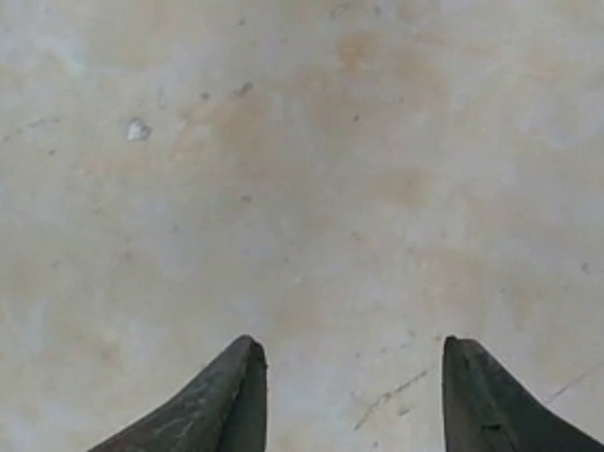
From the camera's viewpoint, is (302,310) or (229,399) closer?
(229,399)

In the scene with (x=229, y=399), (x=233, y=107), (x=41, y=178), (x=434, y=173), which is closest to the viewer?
(x=229, y=399)

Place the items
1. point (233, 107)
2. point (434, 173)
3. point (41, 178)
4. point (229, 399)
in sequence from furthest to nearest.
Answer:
1. point (41, 178)
2. point (233, 107)
3. point (434, 173)
4. point (229, 399)

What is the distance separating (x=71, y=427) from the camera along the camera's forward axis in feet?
1.06

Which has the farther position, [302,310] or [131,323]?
[131,323]

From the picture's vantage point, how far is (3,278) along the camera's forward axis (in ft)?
1.08

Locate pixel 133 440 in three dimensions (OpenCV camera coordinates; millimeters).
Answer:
(-19, 25, 97)

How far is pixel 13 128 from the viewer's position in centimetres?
32.4

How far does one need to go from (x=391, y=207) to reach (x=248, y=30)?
7.9 centimetres

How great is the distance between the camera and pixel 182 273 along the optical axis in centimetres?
30.6

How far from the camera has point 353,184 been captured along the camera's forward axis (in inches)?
11.19

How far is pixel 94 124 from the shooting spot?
313 millimetres

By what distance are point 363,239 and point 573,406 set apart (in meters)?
0.09

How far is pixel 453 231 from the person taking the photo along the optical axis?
275mm

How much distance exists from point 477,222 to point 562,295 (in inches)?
1.43

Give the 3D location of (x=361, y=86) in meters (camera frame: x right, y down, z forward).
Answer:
(0.020, -0.047, 0.281)

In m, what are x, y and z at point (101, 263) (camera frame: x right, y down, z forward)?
(-0.073, 0.014, 0.316)

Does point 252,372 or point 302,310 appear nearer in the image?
point 252,372

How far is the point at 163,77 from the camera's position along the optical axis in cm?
30.3

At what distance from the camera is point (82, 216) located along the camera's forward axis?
12.49 inches

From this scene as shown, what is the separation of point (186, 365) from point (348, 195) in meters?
0.09

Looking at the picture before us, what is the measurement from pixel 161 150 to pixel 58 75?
49 mm

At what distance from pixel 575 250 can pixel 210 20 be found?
0.15 m
